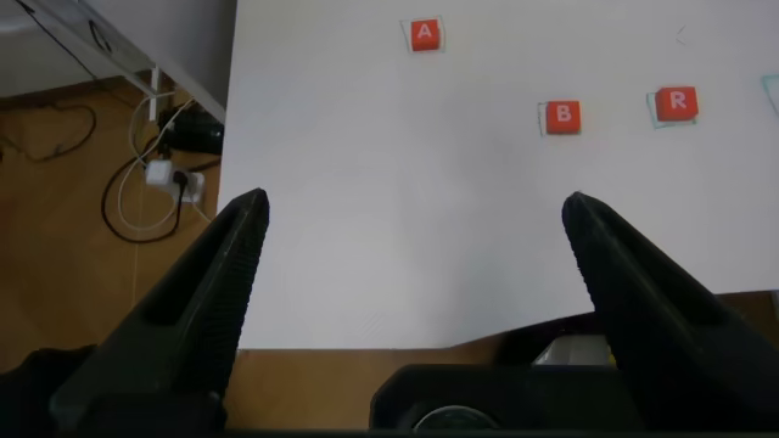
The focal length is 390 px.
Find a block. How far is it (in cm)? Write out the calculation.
Pixel: (674, 99)
Edge pixels: (676, 88), (676, 121)
Span in the image = 121 − 88 = 33 px
True span ≈ 3.3 cm
Distance from the camera = focal length × true span / span in the image = 390 × 3.3 / 33 = 39.0 cm
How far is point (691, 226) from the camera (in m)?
0.366
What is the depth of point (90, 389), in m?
0.063
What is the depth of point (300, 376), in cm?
110.9
